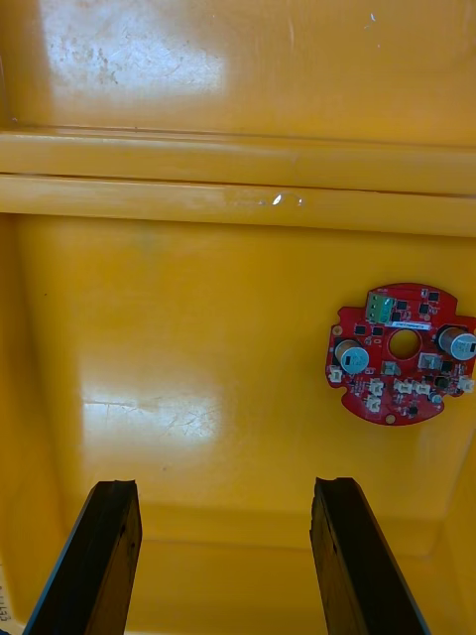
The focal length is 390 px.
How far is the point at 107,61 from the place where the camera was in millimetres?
195

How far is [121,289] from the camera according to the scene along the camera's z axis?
23.9 centimetres

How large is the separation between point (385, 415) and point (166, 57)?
0.239m

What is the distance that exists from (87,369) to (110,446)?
0.065 meters

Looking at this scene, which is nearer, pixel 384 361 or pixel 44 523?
pixel 384 361

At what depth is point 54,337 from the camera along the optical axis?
0.254 metres

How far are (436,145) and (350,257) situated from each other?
0.072 m

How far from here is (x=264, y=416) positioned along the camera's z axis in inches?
10.54

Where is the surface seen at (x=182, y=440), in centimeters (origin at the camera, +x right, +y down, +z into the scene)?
(-3.3, 9.5, 27.9)

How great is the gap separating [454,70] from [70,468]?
349 millimetres

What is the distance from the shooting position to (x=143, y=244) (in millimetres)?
228

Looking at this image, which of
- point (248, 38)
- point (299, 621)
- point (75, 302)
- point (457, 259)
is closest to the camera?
point (248, 38)

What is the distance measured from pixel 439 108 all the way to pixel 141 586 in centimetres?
36.7

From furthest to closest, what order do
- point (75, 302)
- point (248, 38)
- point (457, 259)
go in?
point (75, 302) > point (457, 259) > point (248, 38)

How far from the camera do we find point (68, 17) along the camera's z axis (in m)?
0.189

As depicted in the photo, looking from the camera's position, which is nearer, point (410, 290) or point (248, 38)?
point (248, 38)

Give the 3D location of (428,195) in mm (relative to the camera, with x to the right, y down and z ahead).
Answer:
(78, -44, 151)

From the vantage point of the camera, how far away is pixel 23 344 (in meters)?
0.248

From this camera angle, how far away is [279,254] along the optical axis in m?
0.226

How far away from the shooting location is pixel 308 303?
0.236m

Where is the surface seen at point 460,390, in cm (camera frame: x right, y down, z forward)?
(14.3, 5.1, 23.8)

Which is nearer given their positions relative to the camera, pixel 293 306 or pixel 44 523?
pixel 293 306

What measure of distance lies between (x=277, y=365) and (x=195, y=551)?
0.181 m
